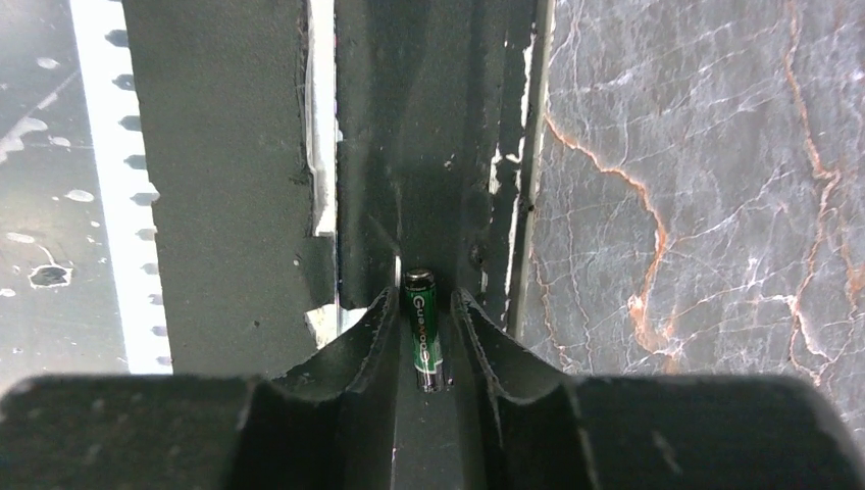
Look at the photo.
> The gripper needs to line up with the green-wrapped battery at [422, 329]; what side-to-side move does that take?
0.001 metres left
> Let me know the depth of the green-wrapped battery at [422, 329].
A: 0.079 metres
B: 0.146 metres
B
